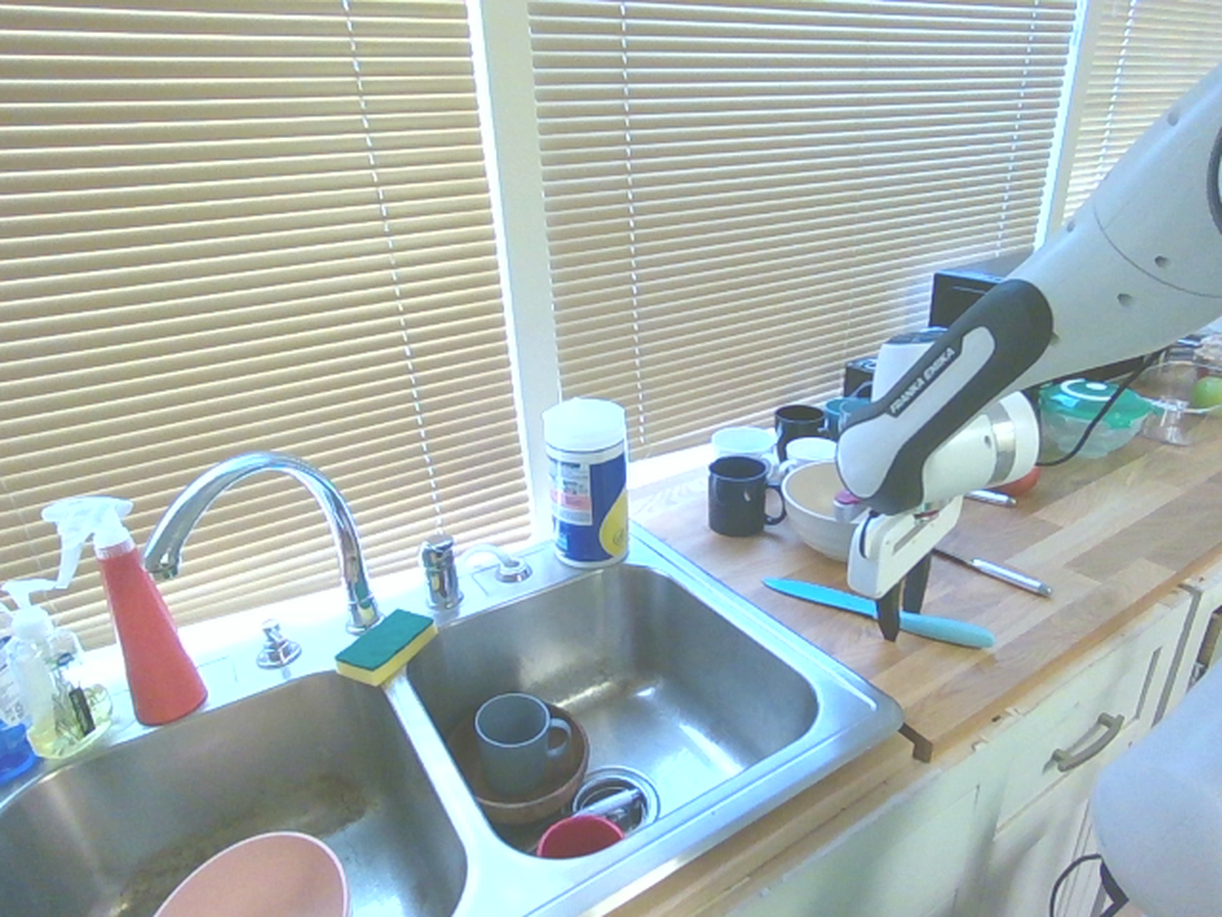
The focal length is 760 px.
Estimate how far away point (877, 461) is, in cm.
63.3
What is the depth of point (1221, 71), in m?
0.40
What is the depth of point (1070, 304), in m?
0.48
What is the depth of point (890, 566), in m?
0.77
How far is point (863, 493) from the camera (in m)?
0.66
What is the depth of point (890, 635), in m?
0.85
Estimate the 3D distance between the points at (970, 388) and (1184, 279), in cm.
13.7
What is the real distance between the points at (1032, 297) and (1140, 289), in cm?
6.0
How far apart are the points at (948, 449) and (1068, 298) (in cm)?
17.8
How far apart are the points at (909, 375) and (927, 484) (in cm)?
10.1
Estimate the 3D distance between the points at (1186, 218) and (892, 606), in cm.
49.9
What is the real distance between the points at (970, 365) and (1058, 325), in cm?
6.2
